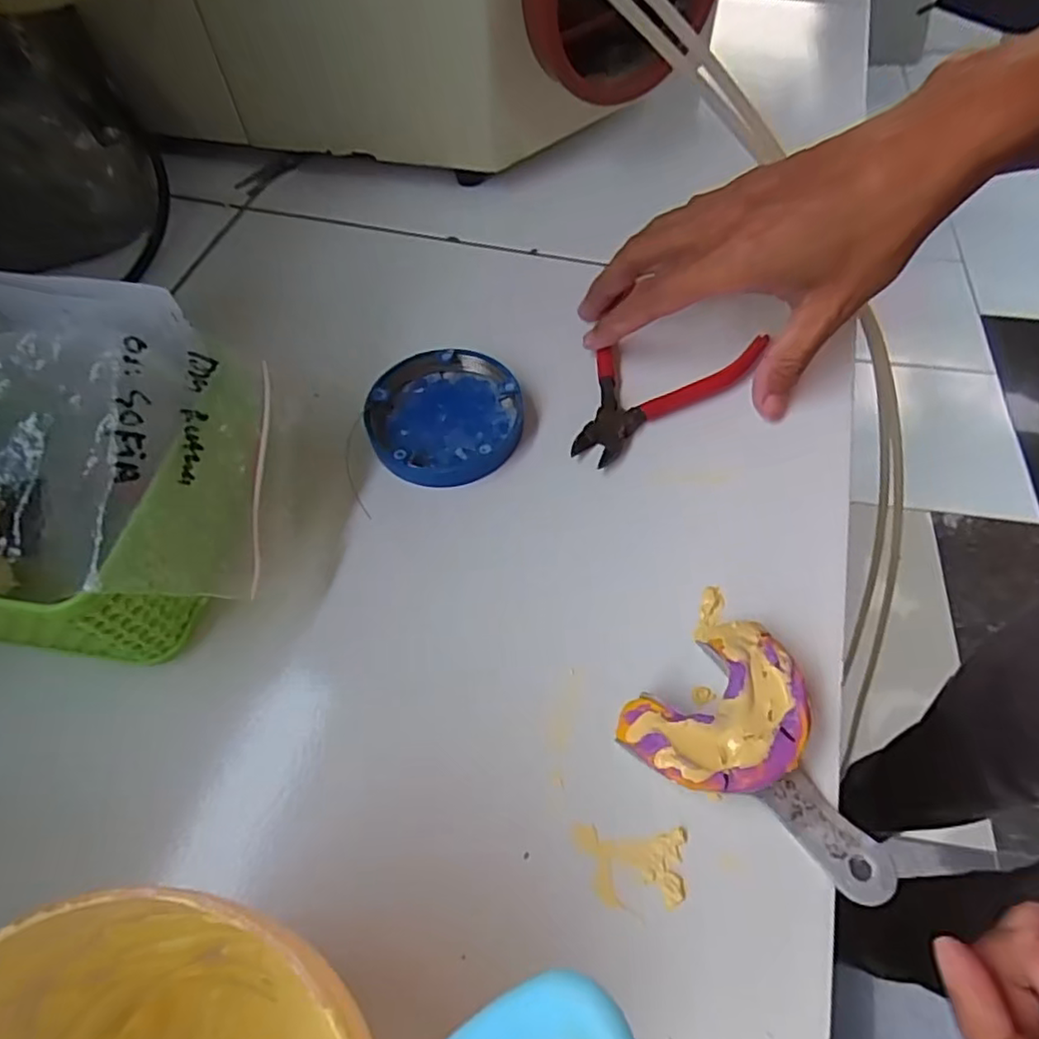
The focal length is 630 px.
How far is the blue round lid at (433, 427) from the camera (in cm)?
31.6
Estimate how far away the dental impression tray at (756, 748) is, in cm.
22.3
